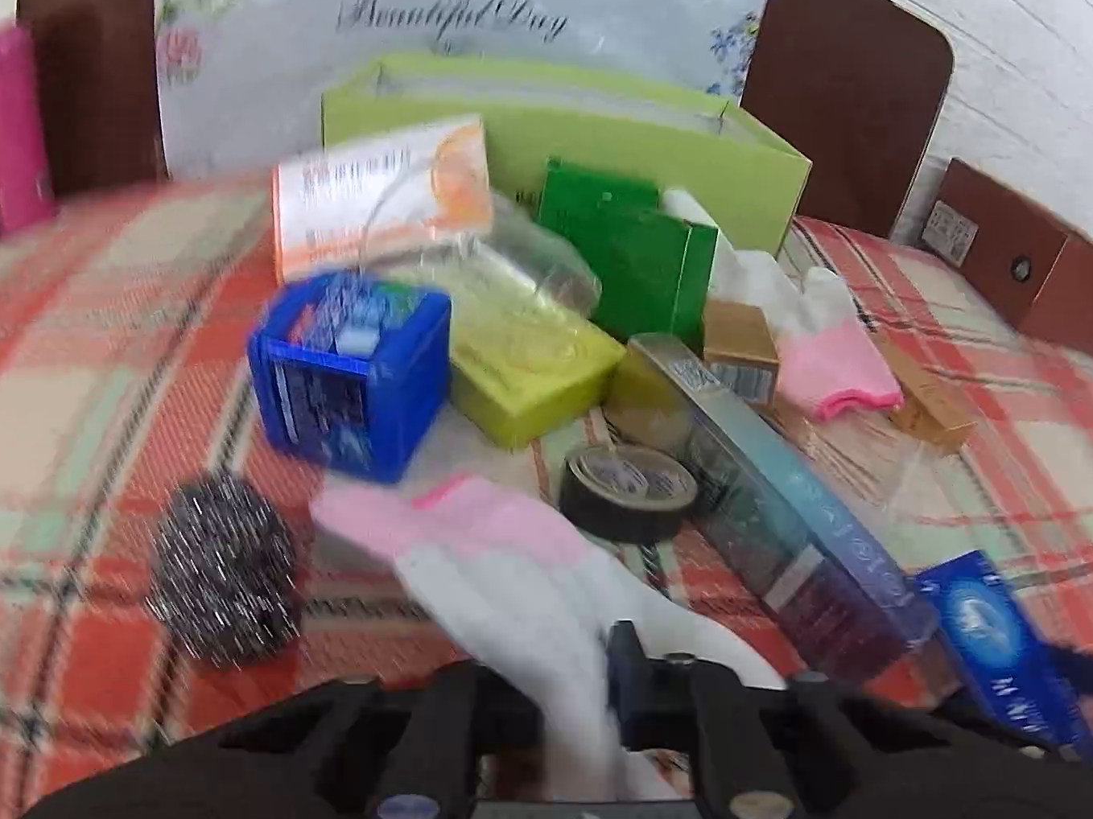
The black tape roll at (628, 485) has a width of 45 mm.
The pink cuff at (505, 524) and the blue cube box at (349, 372) sit about 64 mm from each other.
The blue cube box at (349, 372) and the steel scourer at (220, 574) differ in depth, and the closer of them is the steel scourer.
